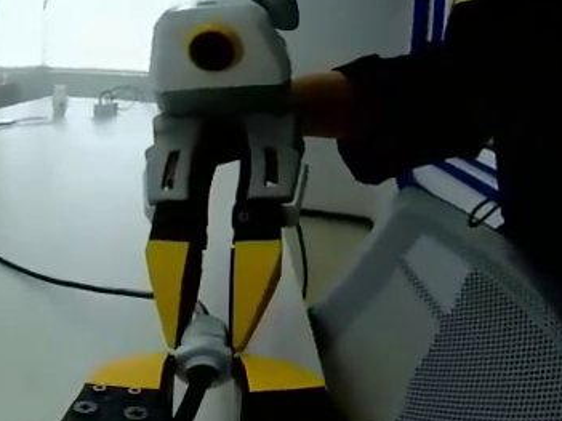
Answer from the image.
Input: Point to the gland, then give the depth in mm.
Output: x=200, y=344, 112mm
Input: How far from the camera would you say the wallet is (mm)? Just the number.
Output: not visible
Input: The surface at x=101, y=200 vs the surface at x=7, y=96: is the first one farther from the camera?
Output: no
